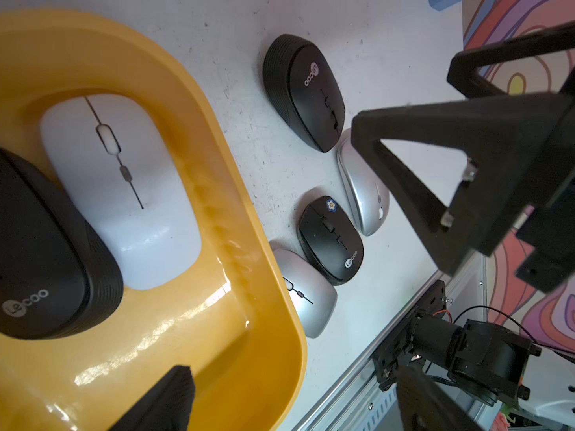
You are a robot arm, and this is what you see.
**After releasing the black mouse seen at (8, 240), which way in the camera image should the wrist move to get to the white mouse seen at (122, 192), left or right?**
right

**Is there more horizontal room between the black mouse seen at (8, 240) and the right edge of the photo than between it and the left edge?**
yes

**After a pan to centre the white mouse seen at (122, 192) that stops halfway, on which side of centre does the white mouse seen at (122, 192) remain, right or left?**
left

